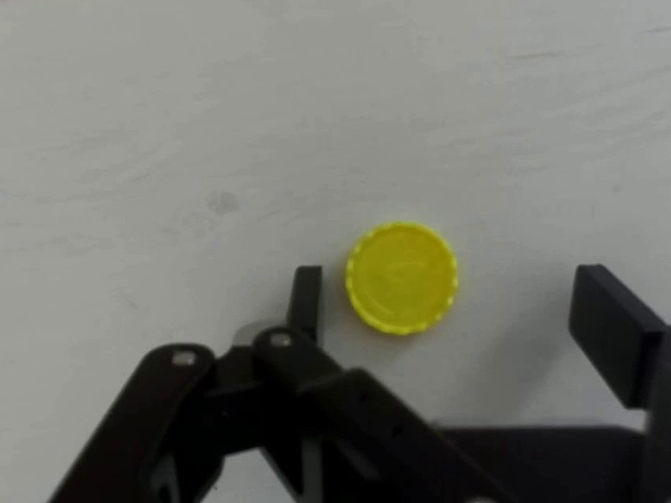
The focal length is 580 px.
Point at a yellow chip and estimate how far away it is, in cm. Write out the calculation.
Pixel: (401, 278)
Opposite edges: (401, 221), (401, 335)
Size in the image = 335 − 221 = 114 px
Physical size ≈ 3.2 cm
Distance = focal length × physical size ÷ size in the image = 580 × 3.2 ÷ 114 = 16.3 cm
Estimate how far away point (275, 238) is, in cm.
16.6
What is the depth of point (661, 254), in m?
0.169
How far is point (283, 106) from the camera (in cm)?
16.4
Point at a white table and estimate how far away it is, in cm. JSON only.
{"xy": [72, 171], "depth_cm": 16.3}
